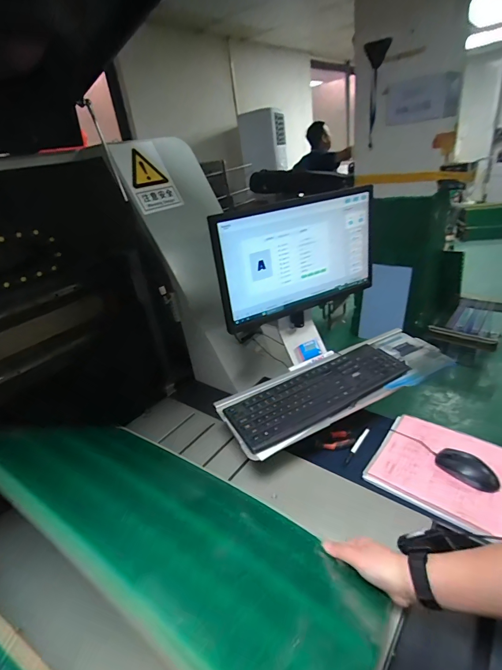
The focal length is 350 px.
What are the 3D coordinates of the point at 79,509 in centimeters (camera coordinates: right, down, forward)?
(-21.3, 21.6, 43.4)

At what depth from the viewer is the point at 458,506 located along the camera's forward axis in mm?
644

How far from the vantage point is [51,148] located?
0.95 metres

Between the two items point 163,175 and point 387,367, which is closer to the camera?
point 387,367

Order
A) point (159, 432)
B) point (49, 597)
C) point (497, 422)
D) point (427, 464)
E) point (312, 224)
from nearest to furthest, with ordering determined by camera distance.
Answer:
point (49, 597), point (427, 464), point (312, 224), point (159, 432), point (497, 422)

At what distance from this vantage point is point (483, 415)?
1.99m

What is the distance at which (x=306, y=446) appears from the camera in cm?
81.2

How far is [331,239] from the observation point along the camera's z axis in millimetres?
865

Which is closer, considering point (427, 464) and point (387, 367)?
point (427, 464)

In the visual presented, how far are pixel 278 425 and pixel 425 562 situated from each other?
335 millimetres

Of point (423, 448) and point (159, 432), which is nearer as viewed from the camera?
point (423, 448)

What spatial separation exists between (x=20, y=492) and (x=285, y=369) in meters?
0.78

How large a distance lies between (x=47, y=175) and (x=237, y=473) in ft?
3.17

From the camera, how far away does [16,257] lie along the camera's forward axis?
1004 millimetres

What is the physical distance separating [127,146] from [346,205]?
631mm

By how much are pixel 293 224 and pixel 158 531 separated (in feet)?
2.10

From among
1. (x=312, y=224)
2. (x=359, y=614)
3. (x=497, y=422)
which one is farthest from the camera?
(x=497, y=422)

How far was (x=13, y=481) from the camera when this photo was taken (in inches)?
17.25

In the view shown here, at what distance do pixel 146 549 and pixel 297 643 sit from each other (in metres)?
0.19

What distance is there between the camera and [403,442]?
0.79m

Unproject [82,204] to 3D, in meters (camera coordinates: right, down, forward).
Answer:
(-0.520, -0.404, 1.081)

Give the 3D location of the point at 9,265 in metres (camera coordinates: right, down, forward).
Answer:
(-0.684, -0.198, 0.990)

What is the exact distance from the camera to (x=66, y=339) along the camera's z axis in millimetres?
1120
